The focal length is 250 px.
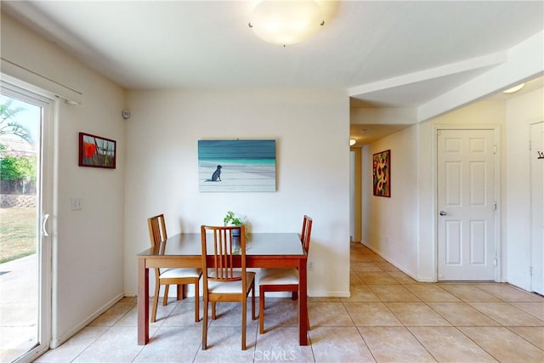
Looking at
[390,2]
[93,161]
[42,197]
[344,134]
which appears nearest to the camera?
[390,2]

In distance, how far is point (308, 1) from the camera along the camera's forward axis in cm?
143

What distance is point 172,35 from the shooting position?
187 centimetres

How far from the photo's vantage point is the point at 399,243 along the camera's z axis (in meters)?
3.95

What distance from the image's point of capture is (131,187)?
2.96 m

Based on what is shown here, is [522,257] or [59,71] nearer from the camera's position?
[59,71]

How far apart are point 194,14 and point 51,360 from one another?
270 cm

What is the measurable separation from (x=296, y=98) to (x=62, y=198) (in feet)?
8.18

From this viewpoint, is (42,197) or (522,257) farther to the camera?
(522,257)

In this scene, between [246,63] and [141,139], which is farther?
[141,139]

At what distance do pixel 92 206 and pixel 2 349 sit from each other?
117cm

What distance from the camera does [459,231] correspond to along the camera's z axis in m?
3.39

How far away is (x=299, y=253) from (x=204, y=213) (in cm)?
136

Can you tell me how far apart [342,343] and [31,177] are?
2765 millimetres

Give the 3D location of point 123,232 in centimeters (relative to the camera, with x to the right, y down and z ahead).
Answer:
(-173, 60, 292)

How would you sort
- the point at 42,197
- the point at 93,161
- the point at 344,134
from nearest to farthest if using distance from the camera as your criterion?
the point at 42,197, the point at 93,161, the point at 344,134

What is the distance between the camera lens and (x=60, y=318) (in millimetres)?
2072

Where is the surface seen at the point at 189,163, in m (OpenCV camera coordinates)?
(-0.97, -0.21, 2.97)

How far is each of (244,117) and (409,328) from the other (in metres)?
2.70

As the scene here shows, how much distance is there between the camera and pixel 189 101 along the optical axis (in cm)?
299

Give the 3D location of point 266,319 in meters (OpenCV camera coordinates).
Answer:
(-0.05, 1.33, 2.42)

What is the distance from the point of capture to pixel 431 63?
7.55 ft

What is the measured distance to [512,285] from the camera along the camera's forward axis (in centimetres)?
322
